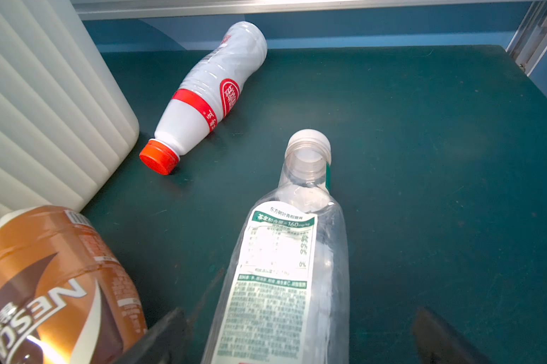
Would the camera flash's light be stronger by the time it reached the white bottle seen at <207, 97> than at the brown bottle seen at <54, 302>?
no
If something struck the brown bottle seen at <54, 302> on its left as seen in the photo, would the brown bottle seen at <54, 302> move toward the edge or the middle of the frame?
the middle
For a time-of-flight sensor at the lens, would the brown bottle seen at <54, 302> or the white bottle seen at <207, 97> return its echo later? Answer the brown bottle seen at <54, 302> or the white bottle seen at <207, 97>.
the white bottle
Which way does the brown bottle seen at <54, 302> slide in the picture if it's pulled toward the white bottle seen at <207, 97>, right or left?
right
